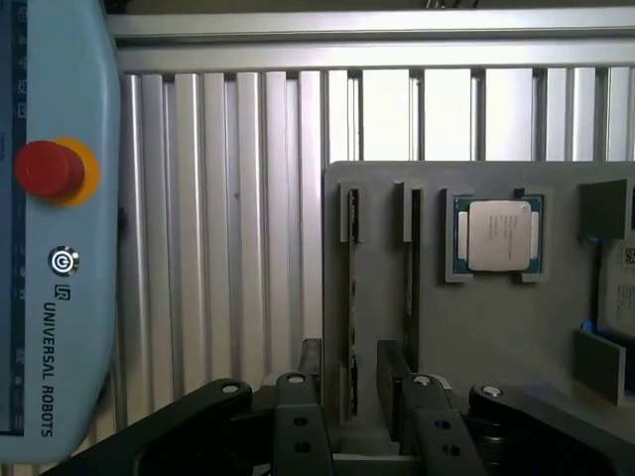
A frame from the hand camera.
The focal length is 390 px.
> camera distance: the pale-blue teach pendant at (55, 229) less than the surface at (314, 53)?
yep
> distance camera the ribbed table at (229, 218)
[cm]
approx. 25.8 centimeters
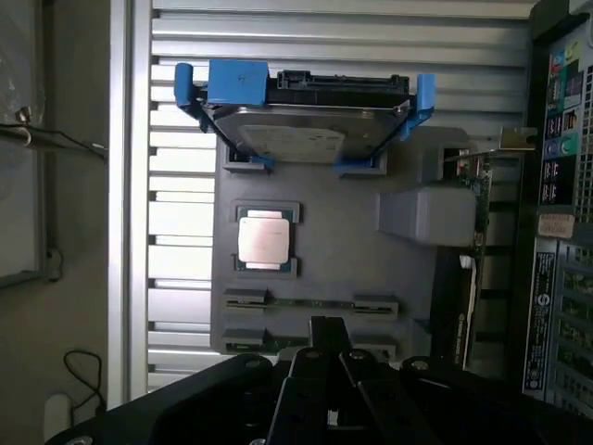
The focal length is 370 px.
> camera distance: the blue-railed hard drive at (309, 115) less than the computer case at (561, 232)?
yep
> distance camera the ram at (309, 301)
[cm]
approx. 32.0 centimeters
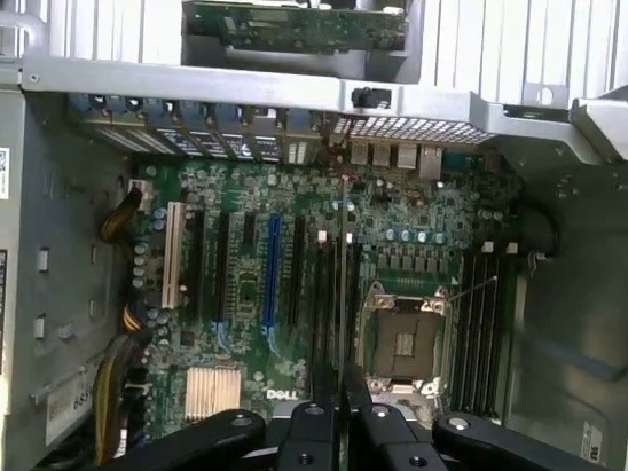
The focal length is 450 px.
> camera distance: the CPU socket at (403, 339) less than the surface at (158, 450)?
nope
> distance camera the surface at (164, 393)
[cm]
approx. 36.8 centimeters
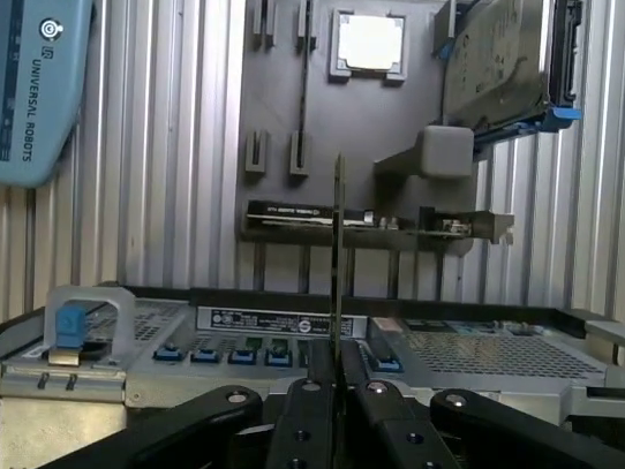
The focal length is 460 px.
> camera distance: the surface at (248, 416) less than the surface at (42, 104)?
yep
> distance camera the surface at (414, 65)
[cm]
approx. 38.8 centimeters
